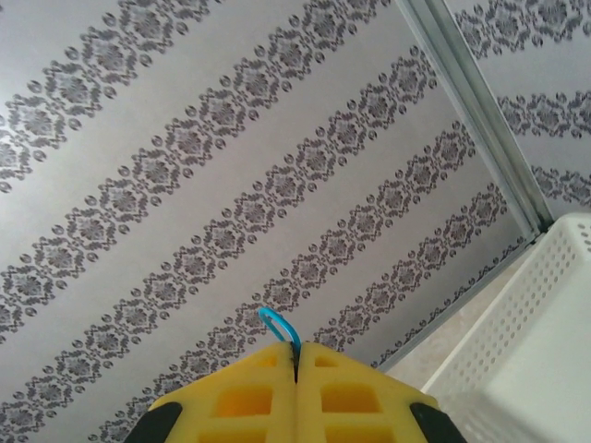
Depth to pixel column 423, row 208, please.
around 0.603 m
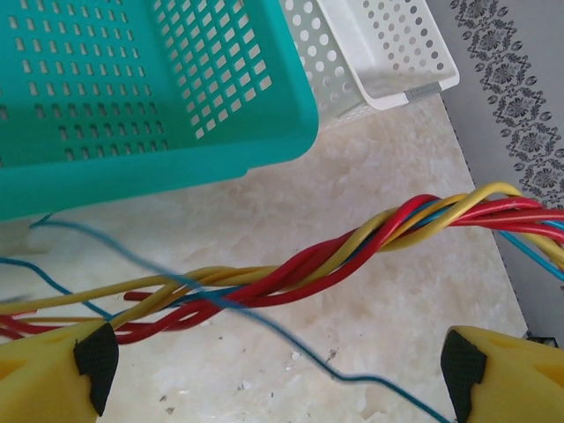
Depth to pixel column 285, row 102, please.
around 0.200 m
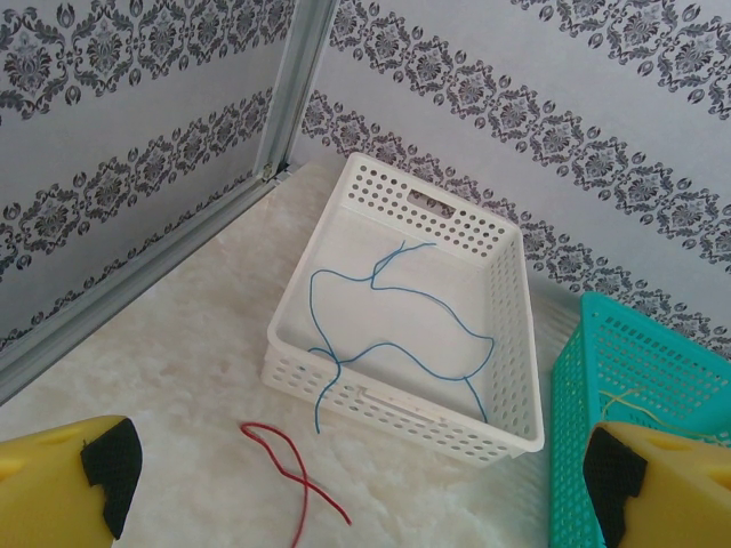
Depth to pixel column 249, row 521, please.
around 0.338 m
